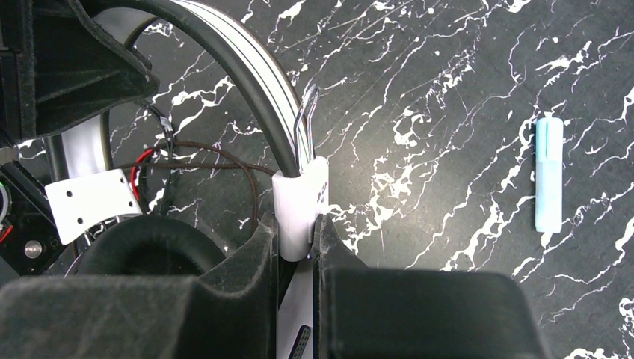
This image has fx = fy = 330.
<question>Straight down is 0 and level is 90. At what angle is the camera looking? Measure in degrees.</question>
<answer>6°</answer>
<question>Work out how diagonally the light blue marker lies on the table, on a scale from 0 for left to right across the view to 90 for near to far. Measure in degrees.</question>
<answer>88°</answer>
